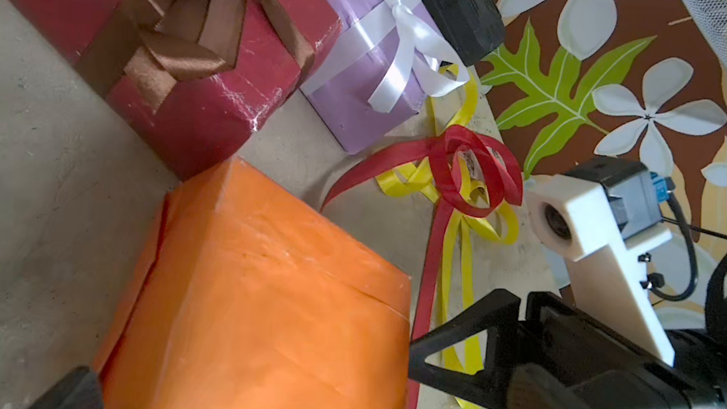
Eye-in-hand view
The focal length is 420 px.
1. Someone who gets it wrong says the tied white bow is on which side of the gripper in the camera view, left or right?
Left
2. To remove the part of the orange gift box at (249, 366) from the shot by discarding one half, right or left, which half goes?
Left
